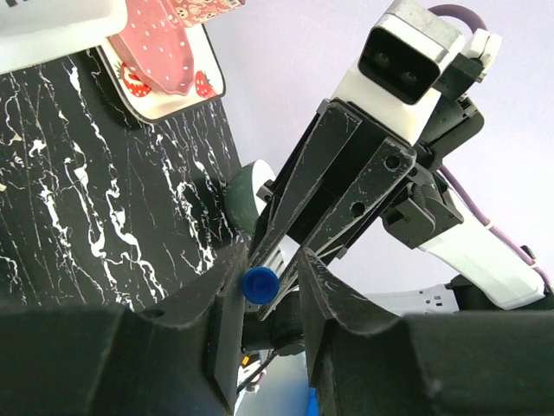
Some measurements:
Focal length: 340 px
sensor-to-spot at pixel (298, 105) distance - 30.0 in.
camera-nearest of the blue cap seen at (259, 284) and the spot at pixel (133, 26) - The blue cap seen at (259, 284).
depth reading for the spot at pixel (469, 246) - 13.8 in.
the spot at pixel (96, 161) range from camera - 14.5 in.
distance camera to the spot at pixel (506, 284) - 15.1 in.
